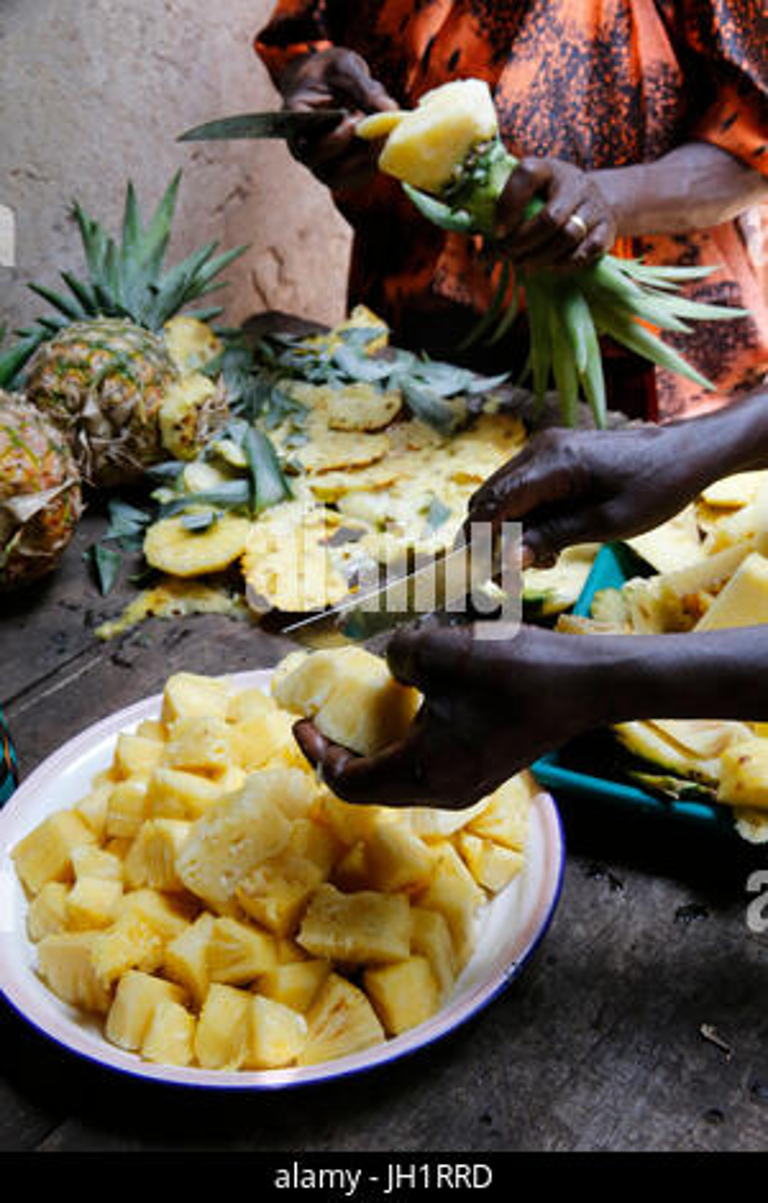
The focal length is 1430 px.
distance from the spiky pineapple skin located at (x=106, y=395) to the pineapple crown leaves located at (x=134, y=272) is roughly 20.4cm
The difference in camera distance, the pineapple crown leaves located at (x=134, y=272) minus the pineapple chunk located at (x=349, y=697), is 61.6cm.
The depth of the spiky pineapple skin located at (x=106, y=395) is 122.6cm.
